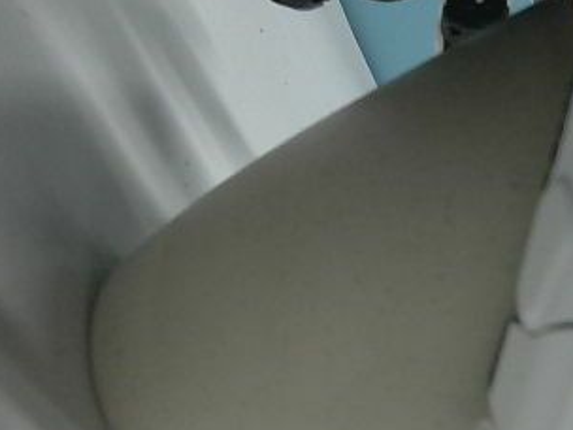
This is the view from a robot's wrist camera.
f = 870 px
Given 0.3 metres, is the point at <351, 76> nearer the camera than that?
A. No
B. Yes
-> A
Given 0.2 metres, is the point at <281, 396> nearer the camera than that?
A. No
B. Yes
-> B
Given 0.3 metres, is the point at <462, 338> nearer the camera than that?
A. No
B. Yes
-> B
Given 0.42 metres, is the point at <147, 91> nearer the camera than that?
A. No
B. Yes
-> B
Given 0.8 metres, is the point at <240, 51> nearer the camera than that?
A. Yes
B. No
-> A
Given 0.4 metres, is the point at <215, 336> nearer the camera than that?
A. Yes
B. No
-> A
